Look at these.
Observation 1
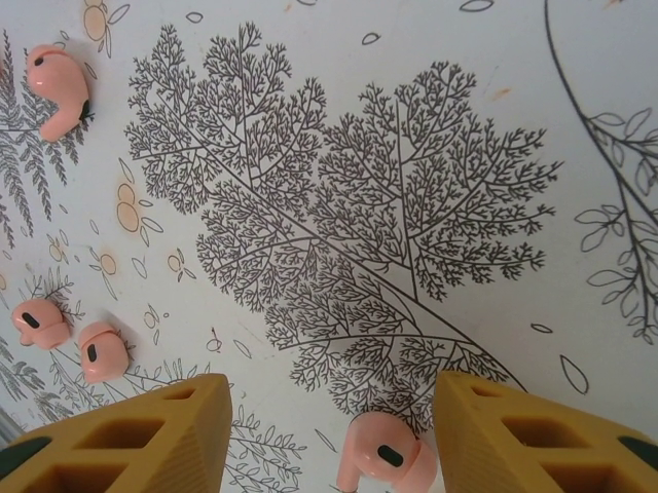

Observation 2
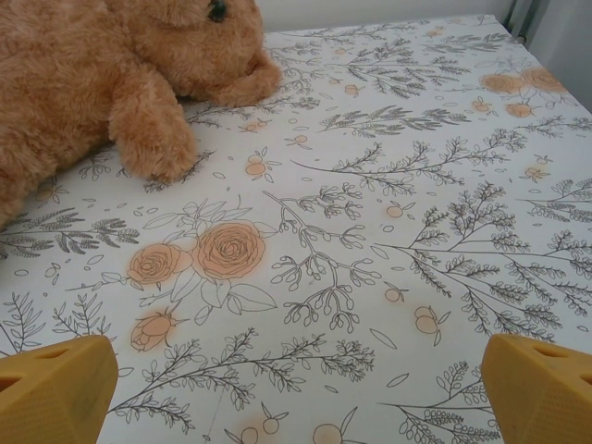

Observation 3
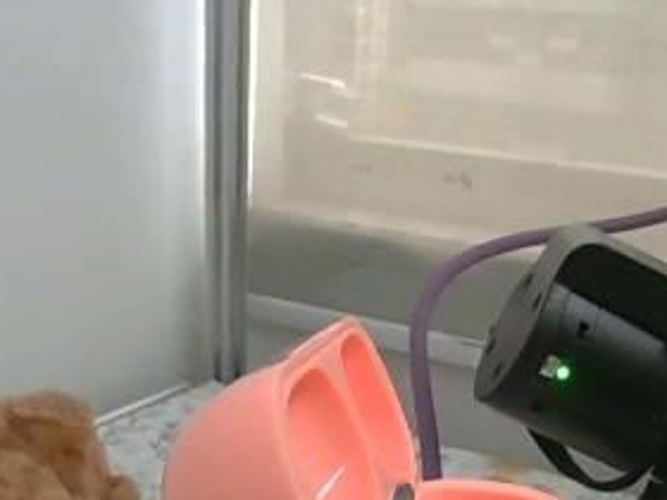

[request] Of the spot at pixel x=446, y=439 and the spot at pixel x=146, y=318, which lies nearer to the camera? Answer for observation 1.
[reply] The spot at pixel x=446, y=439 is nearer.
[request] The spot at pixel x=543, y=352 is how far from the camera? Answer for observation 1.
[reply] 8.4 centimeters.
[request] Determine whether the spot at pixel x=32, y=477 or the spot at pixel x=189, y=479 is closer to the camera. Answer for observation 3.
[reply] The spot at pixel x=189, y=479 is closer to the camera.
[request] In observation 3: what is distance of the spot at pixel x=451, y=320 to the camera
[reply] 91.8 centimeters, roughly.
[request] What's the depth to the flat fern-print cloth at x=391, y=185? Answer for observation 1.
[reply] It's about 9.1 centimeters away.
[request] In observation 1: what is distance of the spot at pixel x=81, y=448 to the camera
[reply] The spot at pixel x=81, y=448 sits about 6.2 centimeters away.
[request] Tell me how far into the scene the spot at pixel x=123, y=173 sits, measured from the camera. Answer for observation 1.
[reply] Close to 13.3 centimeters.
